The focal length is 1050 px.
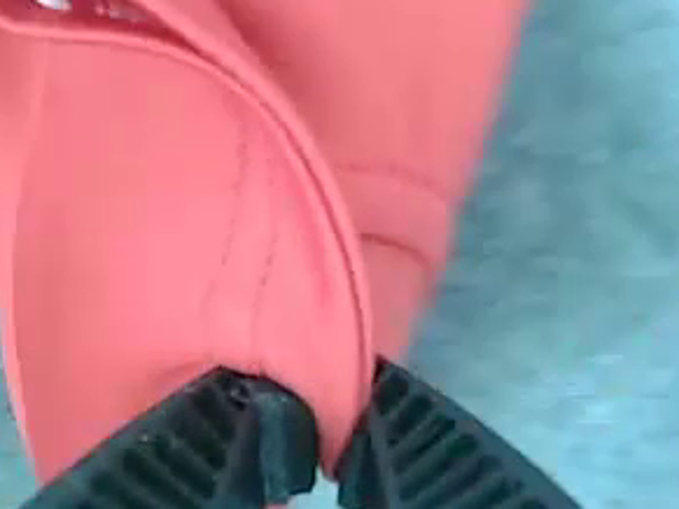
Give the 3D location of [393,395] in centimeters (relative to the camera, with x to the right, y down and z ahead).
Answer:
(0.7, 1.7, 12.9)

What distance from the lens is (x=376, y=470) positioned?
0.374ft

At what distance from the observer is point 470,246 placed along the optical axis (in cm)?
27.2

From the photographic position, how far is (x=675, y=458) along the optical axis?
0.284m

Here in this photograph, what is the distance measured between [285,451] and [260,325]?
1.9 cm

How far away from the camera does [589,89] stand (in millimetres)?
266

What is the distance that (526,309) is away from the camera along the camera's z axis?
27.6 cm

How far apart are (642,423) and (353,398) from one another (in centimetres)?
17.5

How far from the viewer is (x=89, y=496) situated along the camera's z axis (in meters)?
0.101

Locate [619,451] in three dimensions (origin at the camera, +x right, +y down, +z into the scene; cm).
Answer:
(7.6, 5.3, 28.4)

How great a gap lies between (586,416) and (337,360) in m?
0.168

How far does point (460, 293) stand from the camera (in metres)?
0.274

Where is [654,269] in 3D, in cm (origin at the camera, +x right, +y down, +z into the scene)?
(8.3, 0.4, 27.5)

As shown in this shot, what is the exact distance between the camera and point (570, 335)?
0.910 feet

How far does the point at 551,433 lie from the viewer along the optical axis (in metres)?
0.282
